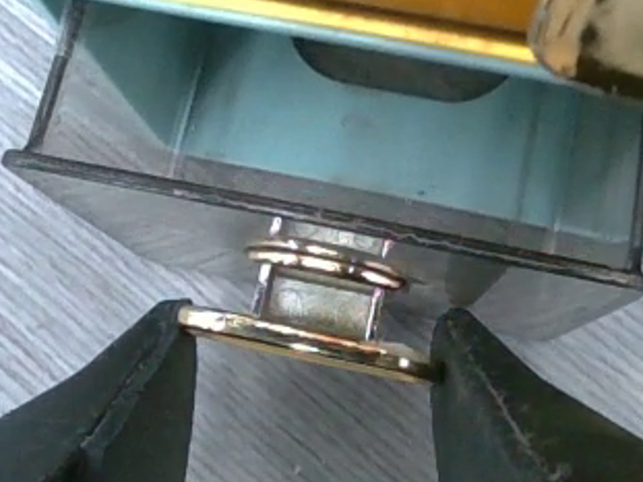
- spatial distance the surface at column 329, row 458 to the surface at column 280, row 369: 19 millimeters
- nearer of the surface at column 501, row 466 and the surface at column 371, row 385: the surface at column 501, row 466
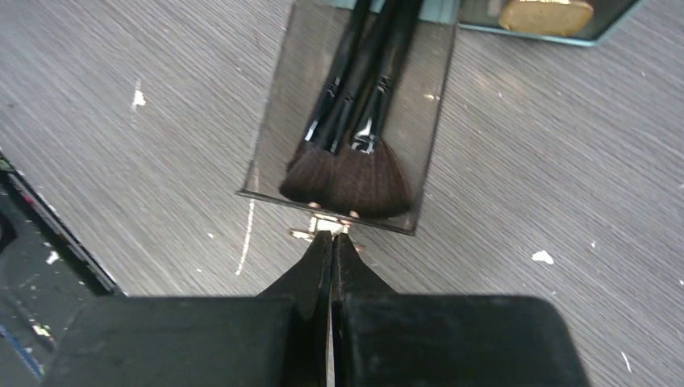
- spatial distance the surface at column 123, row 118 to the surface at column 64, row 268: 111 millimeters
- nearer of the surface at column 534, row 43 and the surface at column 175, row 33: the surface at column 534, row 43
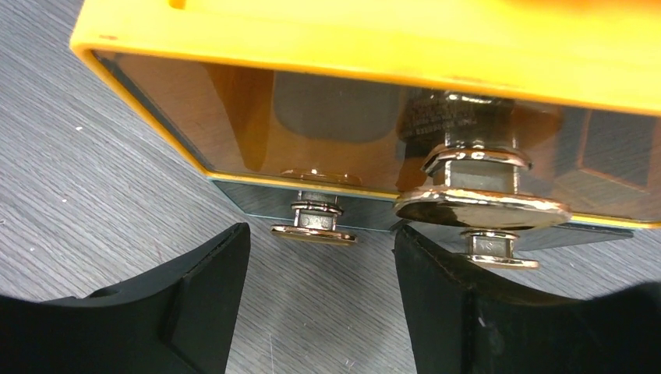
- spatial distance the surface at column 172, row 97 to the surface at column 514, row 118: 65 millimeters
- nearer of the surface at column 160, row 227 and the surface at column 248, row 79: the surface at column 248, row 79
